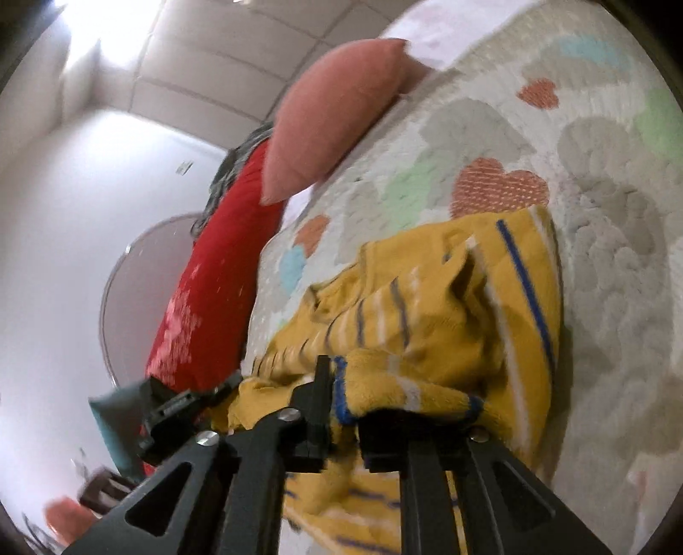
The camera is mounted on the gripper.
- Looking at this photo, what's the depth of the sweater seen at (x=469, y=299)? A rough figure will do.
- 13 cm
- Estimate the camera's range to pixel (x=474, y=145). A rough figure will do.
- 19 cm
